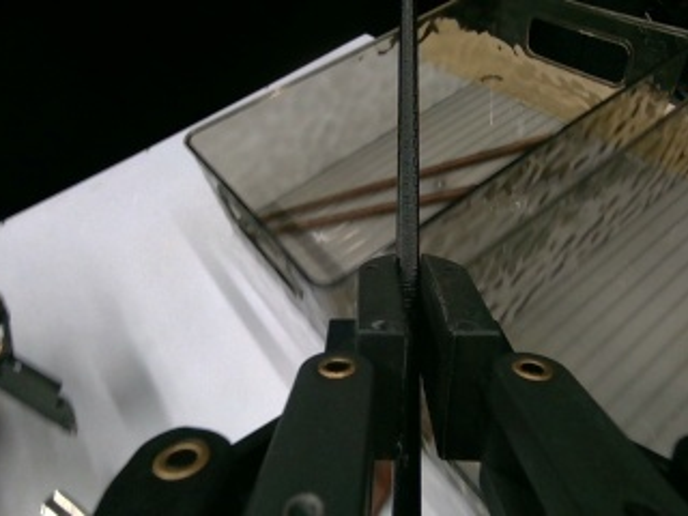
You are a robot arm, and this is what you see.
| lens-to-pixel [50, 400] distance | 20 centimetres |
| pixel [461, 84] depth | 39 centimetres |
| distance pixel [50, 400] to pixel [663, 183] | 34 centimetres |
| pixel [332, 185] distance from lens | 34 centimetres |
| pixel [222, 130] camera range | 29 centimetres |
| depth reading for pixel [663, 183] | 27 centimetres |
